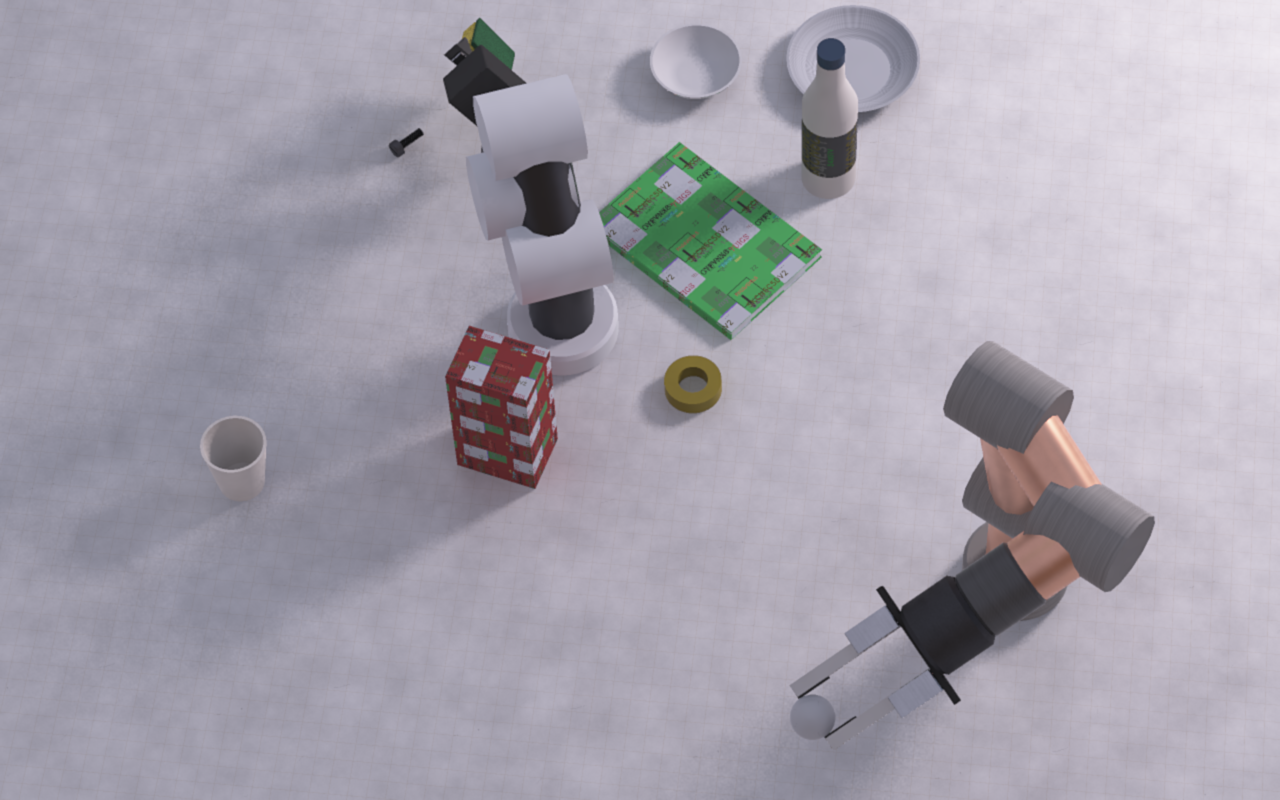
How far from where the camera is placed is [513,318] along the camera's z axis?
13.465 ft

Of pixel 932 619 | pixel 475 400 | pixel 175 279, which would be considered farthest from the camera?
pixel 175 279

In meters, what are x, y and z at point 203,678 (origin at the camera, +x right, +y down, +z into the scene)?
(-0.445, 0.284, 3.926)

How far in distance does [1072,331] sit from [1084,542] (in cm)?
61.7

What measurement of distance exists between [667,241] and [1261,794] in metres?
0.887

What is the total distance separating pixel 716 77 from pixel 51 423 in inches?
32.90

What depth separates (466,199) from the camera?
4.230 meters

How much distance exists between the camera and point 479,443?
3993 millimetres

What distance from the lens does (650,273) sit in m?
4.160

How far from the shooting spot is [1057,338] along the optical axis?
4.111 metres

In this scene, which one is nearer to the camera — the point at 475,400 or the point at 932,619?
the point at 932,619

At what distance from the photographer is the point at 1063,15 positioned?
14.236 ft

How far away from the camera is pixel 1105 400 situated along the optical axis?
4069 mm

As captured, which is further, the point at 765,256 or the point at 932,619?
the point at 765,256

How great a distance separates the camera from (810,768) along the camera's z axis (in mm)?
3851

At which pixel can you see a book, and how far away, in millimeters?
(706, 240), 4174 millimeters

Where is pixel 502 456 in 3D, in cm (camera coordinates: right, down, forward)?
(-14.3, 5.9, 399.8)

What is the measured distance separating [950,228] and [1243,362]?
0.352 meters
